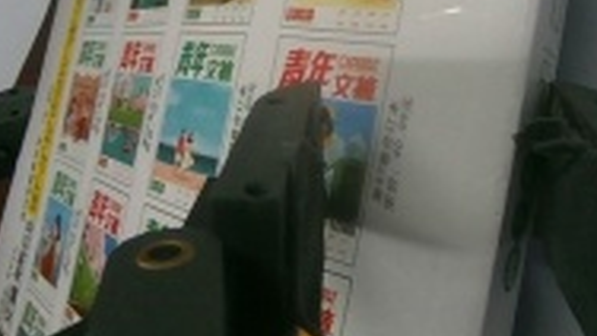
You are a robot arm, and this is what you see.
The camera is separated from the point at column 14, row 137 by 0.257 metres.
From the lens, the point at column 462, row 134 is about 0.090 metres away.
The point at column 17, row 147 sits 0.260 metres from the camera.
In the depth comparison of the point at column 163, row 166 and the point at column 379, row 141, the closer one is the point at column 379, row 141.
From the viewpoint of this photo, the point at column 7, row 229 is 0.231 metres away.
